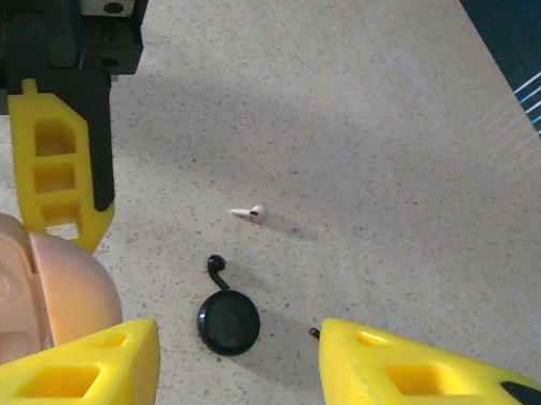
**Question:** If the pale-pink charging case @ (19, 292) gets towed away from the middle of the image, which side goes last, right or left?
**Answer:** Right

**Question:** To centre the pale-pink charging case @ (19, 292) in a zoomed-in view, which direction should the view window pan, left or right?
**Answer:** Left

